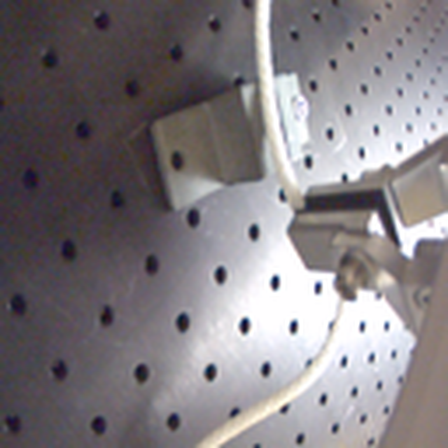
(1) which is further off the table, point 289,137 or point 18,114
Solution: The one that's higher is point 289,137.
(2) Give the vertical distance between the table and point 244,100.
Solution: Point 244,100 is 2.8 cm above the table.
